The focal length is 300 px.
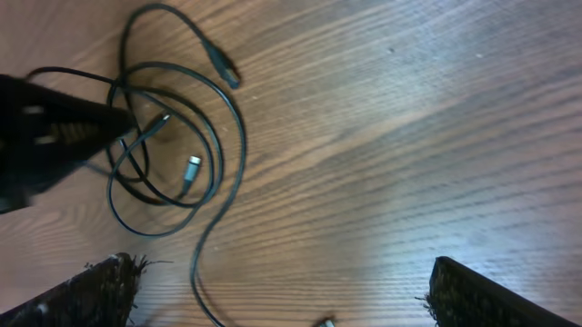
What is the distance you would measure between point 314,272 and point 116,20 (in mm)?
309

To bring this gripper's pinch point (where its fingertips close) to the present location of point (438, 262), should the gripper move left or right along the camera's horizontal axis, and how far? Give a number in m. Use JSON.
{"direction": "right", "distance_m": 0.047}

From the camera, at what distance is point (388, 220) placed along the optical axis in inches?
8.66

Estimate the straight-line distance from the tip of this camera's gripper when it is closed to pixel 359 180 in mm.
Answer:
140

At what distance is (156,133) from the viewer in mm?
304

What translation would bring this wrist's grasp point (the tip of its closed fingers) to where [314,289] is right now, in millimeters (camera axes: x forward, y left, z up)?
(169, -23, -79)

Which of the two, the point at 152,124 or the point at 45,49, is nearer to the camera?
the point at 152,124

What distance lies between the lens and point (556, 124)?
0.166 meters

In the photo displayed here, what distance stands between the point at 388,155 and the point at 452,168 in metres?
0.041

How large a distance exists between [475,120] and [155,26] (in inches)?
10.85

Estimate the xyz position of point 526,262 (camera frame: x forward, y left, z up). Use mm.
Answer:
(187, -153, -64)

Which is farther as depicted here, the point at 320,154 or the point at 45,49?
the point at 45,49

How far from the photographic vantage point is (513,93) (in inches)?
6.73

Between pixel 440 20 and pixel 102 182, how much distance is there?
0.389 m

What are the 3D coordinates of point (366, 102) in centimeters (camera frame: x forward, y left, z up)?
(20.8, -5.5, 4.2)

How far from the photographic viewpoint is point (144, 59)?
28.8 cm

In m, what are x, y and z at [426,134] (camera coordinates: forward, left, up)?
(0.196, -0.092, 0.018)

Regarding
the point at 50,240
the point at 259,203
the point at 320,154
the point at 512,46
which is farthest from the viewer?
the point at 50,240

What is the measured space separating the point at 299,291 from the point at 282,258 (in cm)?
3.4

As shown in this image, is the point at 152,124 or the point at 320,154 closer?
the point at 320,154

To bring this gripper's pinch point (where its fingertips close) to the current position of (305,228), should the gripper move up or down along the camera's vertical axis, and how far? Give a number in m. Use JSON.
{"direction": "down", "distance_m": 0.022}

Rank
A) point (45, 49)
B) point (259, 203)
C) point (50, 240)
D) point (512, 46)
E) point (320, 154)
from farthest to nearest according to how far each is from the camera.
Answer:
point (50, 240) → point (45, 49) → point (259, 203) → point (320, 154) → point (512, 46)

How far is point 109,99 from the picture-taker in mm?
316

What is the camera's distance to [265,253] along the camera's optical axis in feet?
0.913

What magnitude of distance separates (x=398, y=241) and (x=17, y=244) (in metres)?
0.636

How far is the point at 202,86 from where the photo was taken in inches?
10.44

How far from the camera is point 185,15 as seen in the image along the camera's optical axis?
25.5 centimetres
